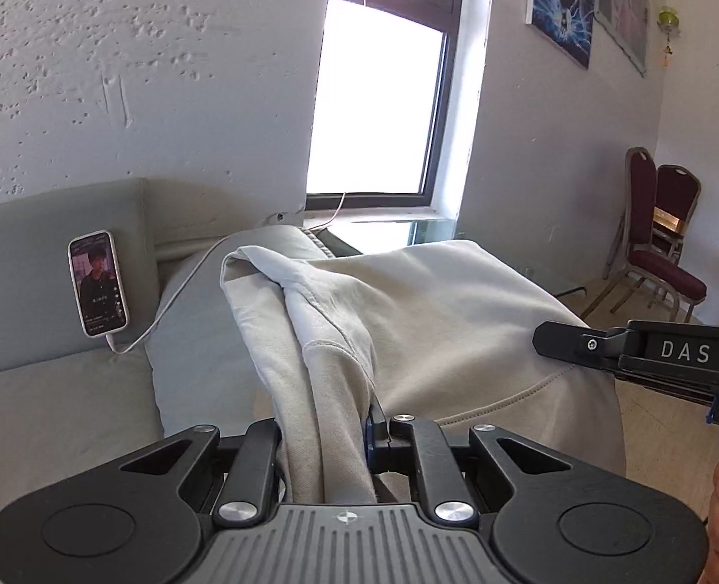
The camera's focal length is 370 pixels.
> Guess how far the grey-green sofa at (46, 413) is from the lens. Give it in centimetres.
Maybe 32.6 centimeters.
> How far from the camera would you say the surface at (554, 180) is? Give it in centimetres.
Looks like 126.3 centimeters.
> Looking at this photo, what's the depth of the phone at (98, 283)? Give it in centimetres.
The camera is 46.5 centimeters from the phone at (98, 283).
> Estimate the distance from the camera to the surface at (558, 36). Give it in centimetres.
90.3 centimeters.
